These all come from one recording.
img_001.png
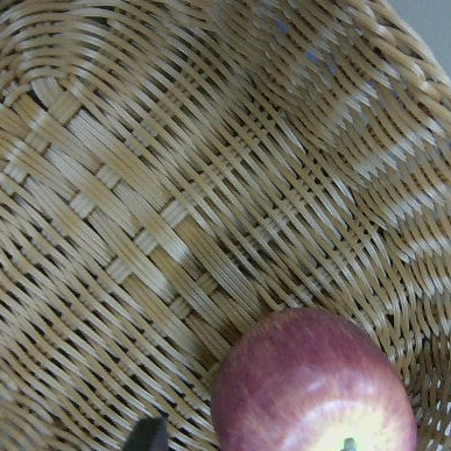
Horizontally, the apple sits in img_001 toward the right.
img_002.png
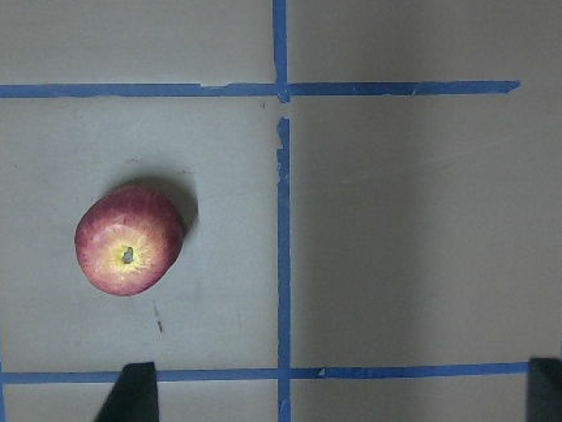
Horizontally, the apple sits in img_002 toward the left.
